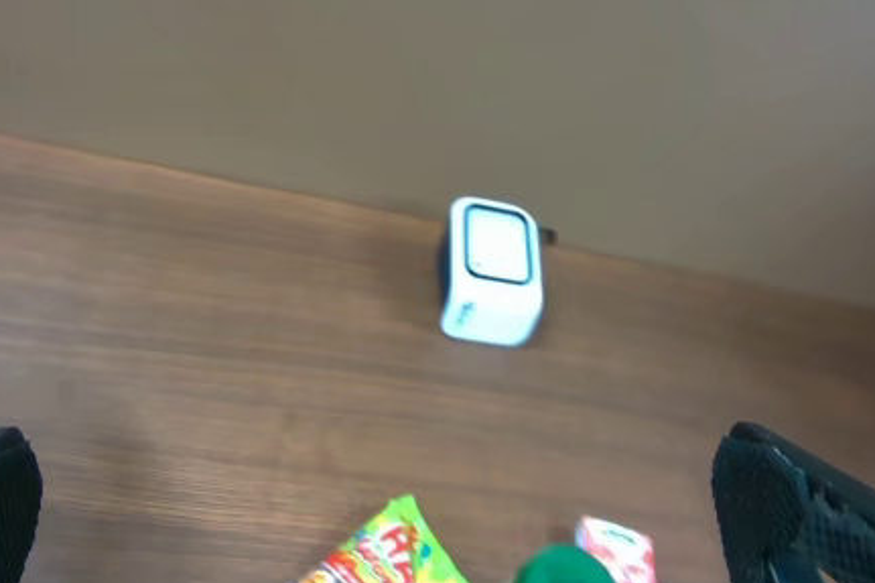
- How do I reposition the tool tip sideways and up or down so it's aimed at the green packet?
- 0.3 in right; 12.4 in down
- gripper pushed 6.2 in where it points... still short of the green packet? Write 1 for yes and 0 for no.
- 1
